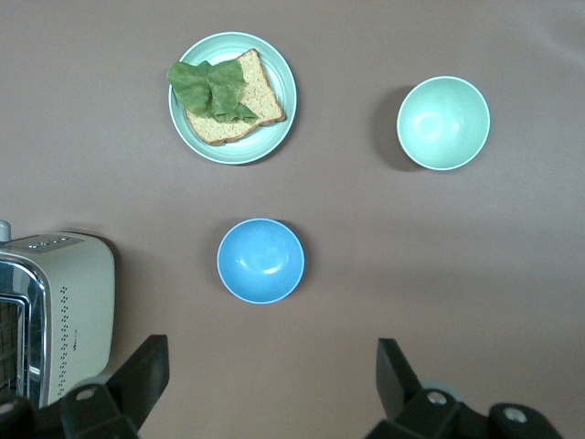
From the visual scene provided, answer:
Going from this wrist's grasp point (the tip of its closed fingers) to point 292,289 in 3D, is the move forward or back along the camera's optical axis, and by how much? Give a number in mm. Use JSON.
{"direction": "forward", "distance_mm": 383}

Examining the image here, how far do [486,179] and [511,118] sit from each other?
103 millimetres

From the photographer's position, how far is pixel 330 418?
0.624 m

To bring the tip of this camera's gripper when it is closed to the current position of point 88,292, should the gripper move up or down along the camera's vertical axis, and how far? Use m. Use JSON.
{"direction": "down", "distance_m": 0.038}

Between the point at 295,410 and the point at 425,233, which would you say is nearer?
the point at 425,233

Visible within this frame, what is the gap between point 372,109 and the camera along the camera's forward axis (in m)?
0.565

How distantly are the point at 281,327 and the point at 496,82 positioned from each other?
531mm

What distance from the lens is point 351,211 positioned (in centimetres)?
58.6

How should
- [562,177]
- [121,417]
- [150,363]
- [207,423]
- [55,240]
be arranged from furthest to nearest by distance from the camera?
1. [207,423]
2. [562,177]
3. [55,240]
4. [150,363]
5. [121,417]

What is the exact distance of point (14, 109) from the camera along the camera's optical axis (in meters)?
0.580

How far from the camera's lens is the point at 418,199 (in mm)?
579

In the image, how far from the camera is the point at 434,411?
9.9cm

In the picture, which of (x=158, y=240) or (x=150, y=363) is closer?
(x=150, y=363)

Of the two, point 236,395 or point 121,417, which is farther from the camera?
point 236,395

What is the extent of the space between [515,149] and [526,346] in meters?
0.331

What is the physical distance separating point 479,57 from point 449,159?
0.171 metres

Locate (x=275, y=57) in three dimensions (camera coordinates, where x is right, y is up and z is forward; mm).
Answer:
(-30, 255, 540)

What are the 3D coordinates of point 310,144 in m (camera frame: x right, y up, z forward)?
(0.024, 0.127, 0.576)

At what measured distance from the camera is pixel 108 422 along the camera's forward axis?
86mm

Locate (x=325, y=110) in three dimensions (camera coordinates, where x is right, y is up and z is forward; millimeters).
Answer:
(49, 182, 568)

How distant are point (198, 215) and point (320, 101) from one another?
0.273 m

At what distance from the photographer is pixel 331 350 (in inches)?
24.08

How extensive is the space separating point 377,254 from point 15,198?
0.619 m

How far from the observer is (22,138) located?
1.919ft

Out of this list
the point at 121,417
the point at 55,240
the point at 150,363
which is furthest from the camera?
the point at 55,240

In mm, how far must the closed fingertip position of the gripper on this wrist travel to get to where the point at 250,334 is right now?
474

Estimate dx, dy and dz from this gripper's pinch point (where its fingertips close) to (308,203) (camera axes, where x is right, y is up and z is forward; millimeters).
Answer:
(32, 95, 423)
